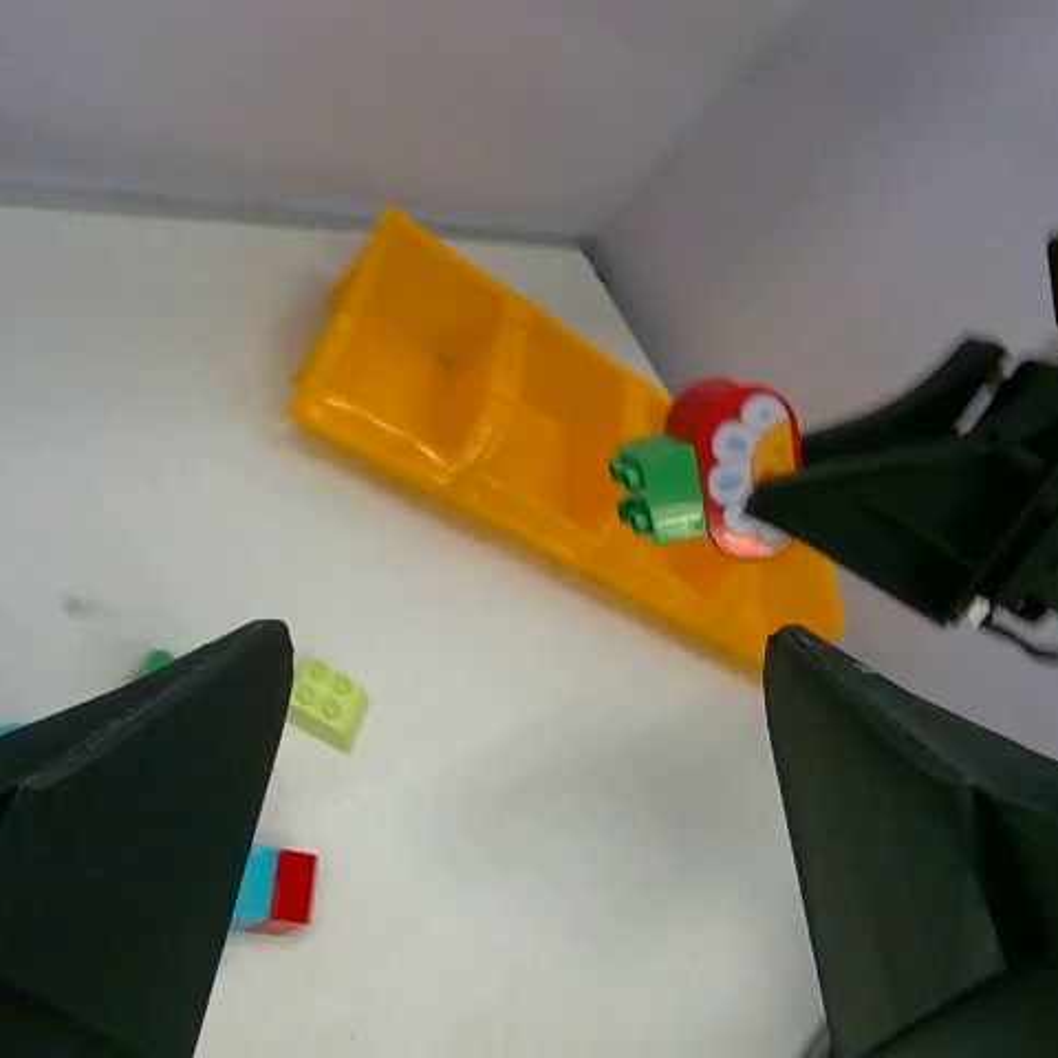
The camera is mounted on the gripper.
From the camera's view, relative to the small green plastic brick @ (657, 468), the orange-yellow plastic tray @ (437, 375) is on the left.
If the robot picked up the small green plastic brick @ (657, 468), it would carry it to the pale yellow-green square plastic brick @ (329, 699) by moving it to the left in the frame.
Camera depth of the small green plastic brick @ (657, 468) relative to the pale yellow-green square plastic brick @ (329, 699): closer.
